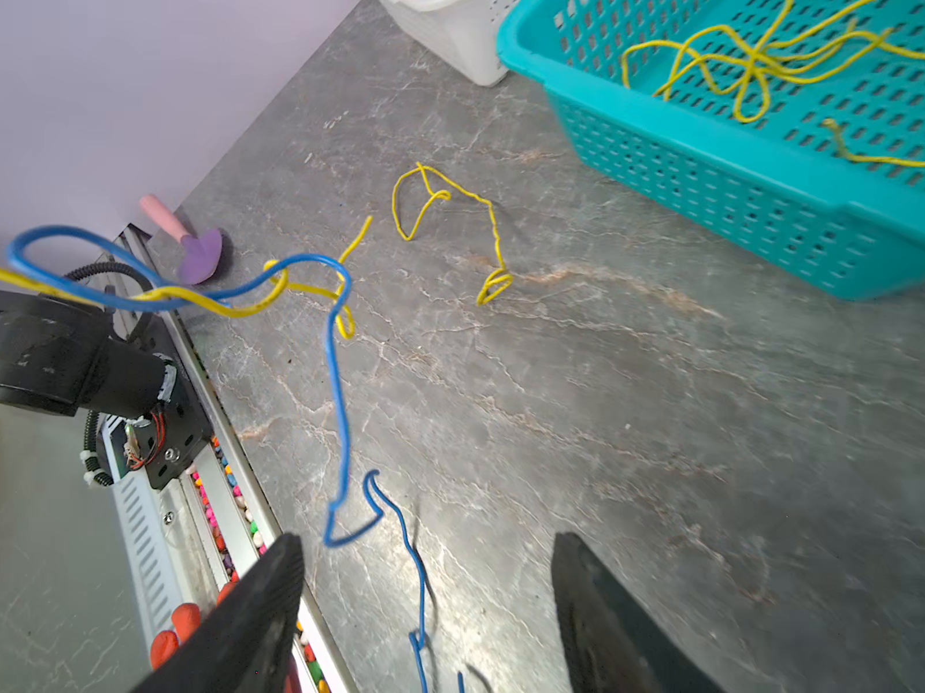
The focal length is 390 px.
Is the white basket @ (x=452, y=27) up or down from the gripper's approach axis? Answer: up
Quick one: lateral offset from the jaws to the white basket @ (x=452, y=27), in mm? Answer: right by 25
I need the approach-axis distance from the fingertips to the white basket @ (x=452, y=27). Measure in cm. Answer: 31.6
